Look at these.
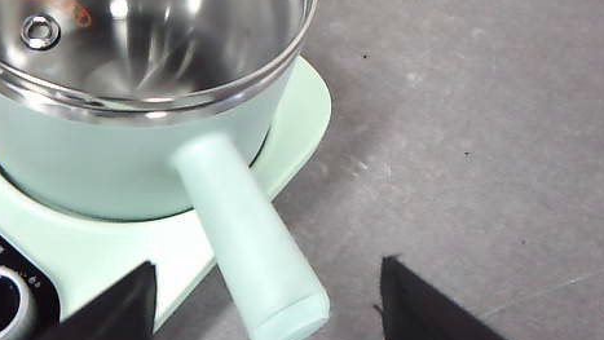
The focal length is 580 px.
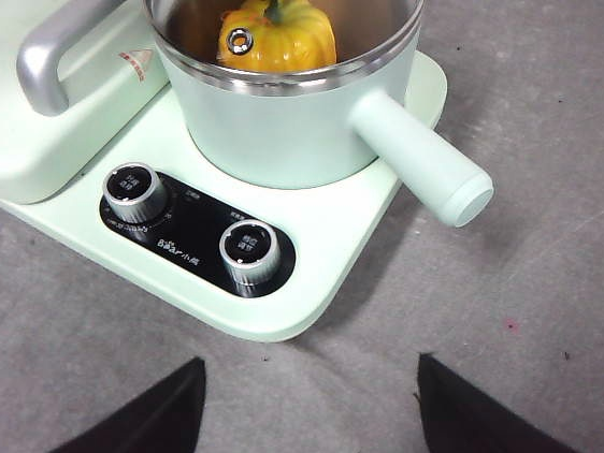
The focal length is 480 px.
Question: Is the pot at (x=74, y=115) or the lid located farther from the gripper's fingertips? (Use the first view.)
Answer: the lid

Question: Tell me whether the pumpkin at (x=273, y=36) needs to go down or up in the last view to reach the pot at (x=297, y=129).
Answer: down

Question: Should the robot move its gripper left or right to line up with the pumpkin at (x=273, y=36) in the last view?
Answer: left

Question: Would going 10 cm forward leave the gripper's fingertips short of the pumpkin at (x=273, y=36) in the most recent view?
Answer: yes

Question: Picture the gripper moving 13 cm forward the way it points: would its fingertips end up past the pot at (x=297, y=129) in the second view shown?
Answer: no

